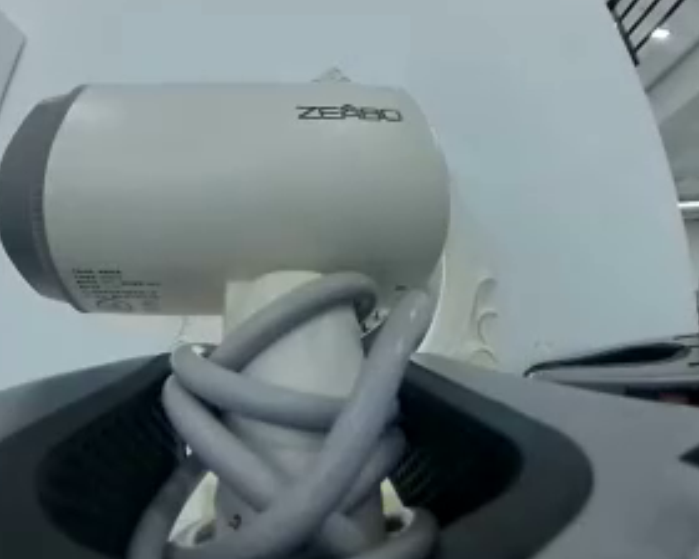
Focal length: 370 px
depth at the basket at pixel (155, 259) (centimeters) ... No basket in this image
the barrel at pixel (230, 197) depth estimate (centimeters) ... 8.9
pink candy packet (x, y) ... Pink candy packet not found
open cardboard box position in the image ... Can't see any open cardboard box
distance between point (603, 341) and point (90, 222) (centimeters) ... 95.0
